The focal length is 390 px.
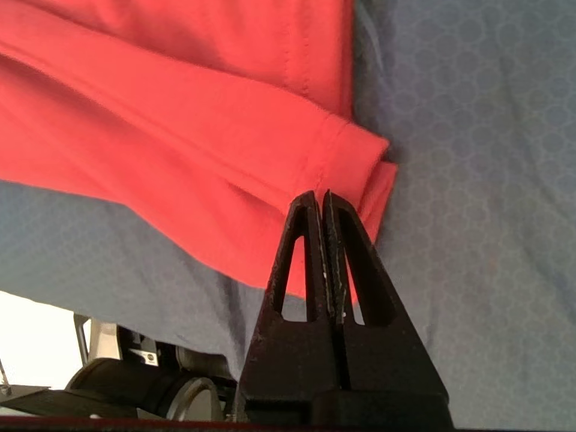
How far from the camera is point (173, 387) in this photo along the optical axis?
47.7cm

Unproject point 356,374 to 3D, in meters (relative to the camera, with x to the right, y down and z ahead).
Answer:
(0.013, 0.030, 0.073)

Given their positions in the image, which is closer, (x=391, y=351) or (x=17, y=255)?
(x=391, y=351)

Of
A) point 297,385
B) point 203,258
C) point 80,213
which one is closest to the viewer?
point 297,385

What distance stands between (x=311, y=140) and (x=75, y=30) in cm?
11.4

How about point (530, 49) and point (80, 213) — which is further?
point (80, 213)

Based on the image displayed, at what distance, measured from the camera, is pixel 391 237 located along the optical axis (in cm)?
15.0

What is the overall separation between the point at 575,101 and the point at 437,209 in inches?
2.14

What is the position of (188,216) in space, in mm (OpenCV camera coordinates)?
(-39, 0, 152)

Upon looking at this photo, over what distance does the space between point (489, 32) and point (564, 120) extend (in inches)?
1.50

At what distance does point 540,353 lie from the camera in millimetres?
153

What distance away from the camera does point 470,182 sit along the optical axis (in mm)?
137

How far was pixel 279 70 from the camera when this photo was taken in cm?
13.5

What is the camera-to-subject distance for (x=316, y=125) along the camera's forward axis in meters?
0.12

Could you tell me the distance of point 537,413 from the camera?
6.69 inches

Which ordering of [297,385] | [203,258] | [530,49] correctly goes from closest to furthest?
[297,385] < [530,49] < [203,258]

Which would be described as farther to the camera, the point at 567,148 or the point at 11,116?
the point at 11,116

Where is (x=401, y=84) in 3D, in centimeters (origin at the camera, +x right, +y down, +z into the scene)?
(4.0, -4.6, 13.7)

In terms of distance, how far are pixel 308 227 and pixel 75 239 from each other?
0.559 ft

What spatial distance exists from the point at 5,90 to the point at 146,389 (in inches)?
15.84

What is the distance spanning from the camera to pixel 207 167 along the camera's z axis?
0.456 ft

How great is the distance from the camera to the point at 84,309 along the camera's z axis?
0.27 meters
